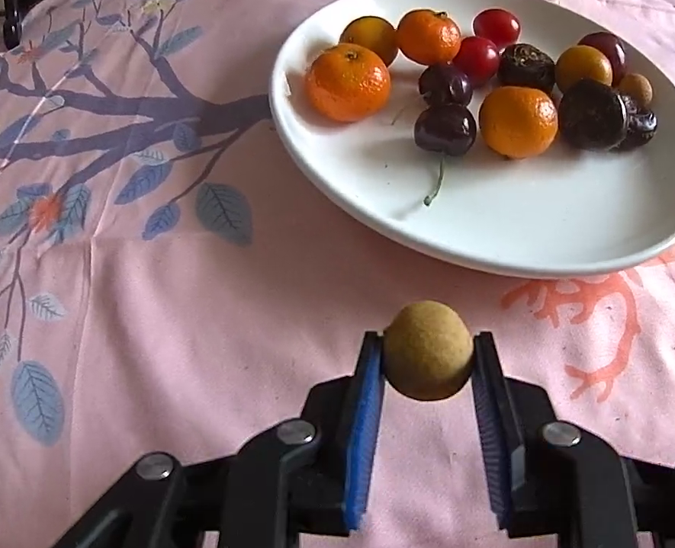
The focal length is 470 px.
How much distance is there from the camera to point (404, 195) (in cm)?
21.6

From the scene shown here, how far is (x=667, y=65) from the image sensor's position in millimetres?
295

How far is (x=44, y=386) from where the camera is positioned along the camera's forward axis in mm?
174

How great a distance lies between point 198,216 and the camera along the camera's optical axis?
0.22 m

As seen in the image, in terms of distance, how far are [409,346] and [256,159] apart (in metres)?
0.16

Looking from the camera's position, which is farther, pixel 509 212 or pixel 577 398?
pixel 509 212

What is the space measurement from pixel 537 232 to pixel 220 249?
14.7cm

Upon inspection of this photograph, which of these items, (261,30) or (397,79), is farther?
(261,30)

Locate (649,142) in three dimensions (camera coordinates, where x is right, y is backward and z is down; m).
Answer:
(0.188, -0.231, -0.078)

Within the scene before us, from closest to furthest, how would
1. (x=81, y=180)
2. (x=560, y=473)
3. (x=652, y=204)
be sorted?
(x=560, y=473) → (x=652, y=204) → (x=81, y=180)

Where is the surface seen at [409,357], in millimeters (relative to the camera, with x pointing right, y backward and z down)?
(17, -111, 20)

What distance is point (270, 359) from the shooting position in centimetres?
18.3

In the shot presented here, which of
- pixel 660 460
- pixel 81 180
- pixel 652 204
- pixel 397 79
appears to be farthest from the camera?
pixel 397 79

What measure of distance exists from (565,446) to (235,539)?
0.05m

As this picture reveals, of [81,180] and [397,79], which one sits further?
[397,79]

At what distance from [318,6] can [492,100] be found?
0.19m

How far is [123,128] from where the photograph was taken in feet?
0.85

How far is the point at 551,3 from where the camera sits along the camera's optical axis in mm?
280

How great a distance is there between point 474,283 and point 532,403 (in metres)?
0.12

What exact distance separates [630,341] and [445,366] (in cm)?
12.6

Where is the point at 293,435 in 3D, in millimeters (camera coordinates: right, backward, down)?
(-9, -80, 29)

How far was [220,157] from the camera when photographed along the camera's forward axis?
0.24 metres

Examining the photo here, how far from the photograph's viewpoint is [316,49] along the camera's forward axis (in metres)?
0.26
